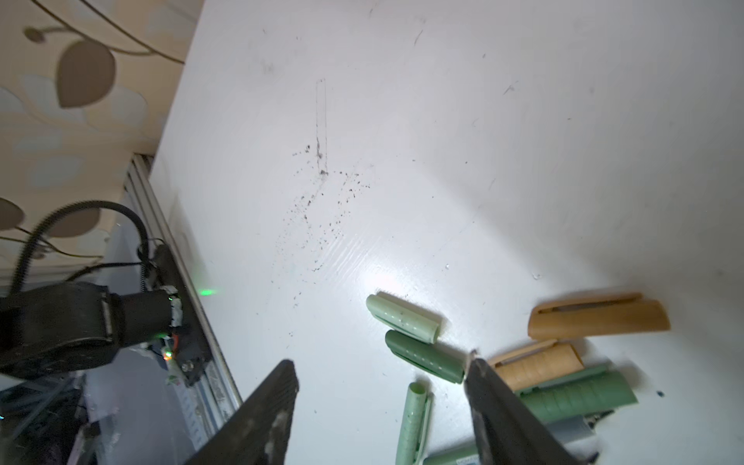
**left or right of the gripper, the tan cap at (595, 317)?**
right

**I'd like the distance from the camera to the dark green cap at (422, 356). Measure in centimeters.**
18

